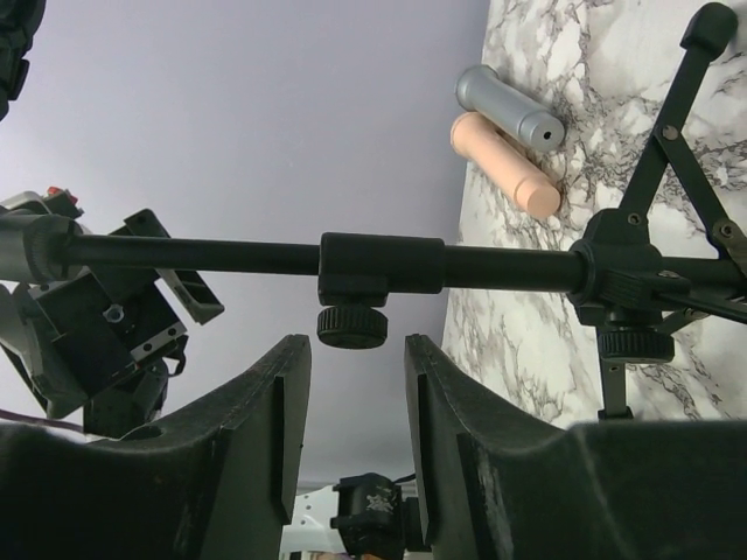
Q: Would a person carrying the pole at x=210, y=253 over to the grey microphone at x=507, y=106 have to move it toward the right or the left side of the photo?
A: right
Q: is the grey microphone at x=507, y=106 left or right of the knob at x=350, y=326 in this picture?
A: right
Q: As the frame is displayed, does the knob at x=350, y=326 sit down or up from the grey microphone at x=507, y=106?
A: down
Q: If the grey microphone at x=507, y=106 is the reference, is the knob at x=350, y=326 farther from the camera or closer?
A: closer
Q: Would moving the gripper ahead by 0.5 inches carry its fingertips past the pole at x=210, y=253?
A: no
